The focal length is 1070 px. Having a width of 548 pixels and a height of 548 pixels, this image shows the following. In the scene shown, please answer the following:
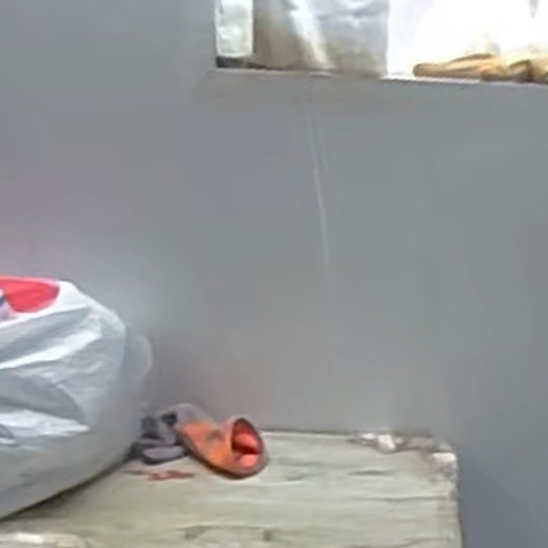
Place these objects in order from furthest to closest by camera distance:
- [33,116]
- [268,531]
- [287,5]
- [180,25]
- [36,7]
[33,116] > [36,7] > [180,25] > [287,5] > [268,531]

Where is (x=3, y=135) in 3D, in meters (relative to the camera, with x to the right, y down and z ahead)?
(-0.357, -0.184, 1.488)

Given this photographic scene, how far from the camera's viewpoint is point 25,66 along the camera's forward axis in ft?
4.52

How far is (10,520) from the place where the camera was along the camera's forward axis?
0.95 meters

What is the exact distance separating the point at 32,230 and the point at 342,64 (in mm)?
660

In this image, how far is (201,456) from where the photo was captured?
107.4 cm

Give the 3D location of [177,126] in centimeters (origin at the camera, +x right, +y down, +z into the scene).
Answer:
(-10.9, -17.1, 126.5)

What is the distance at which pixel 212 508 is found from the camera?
3.191ft

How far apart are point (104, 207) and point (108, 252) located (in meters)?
0.07

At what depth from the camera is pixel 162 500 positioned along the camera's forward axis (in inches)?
39.46

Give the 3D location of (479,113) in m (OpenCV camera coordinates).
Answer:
(0.207, -0.161, 1.065)

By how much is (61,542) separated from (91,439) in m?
0.10

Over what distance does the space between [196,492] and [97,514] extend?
0.09 m

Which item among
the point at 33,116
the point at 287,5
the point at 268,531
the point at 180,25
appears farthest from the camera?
the point at 33,116

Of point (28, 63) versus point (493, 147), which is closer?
point (493, 147)

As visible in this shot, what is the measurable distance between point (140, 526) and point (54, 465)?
0.09 meters

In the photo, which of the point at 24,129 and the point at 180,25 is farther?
the point at 24,129

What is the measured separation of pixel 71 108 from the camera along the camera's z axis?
4.570 feet

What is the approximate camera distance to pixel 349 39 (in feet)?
3.46

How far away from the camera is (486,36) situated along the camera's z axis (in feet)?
3.71

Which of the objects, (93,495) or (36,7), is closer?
(93,495)

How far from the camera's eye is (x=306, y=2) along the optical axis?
104.8 cm

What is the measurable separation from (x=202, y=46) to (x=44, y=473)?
464 mm
